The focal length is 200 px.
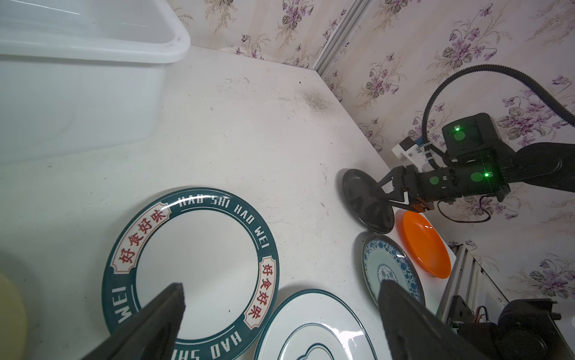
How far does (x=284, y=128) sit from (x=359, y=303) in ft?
1.13

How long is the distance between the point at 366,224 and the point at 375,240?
0.03 metres

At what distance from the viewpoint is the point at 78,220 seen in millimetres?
204

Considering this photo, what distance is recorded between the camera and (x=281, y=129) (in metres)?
0.45

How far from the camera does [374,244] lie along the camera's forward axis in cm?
39.6

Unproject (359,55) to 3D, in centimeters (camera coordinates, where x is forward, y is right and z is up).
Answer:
(70.3, 26.5, 39.8)

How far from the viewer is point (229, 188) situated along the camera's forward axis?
1.014 feet

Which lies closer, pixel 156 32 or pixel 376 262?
pixel 156 32

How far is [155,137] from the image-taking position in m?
0.29

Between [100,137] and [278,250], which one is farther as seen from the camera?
[278,250]

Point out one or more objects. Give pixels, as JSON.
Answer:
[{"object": "dark-green lettered band", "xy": [133, 236]}]

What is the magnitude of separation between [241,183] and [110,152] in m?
0.17

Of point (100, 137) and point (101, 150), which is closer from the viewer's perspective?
point (100, 137)

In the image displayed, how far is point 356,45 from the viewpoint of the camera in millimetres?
701

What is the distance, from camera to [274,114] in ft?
1.54

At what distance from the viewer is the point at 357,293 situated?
12.82 inches

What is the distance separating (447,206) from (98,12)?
0.90 meters

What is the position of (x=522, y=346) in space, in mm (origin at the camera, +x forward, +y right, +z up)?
(279, 332, -219)
